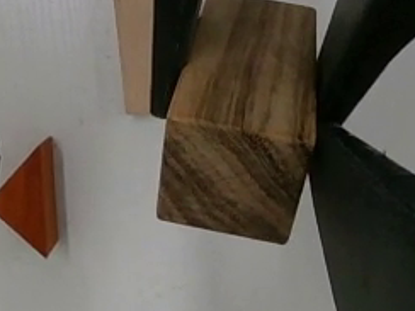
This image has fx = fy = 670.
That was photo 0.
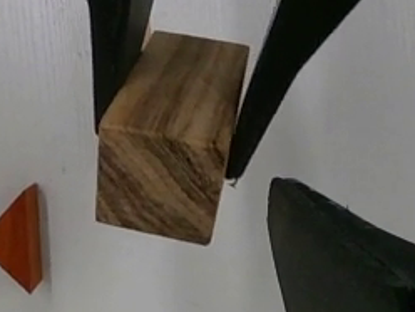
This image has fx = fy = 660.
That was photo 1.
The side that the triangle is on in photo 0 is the left.
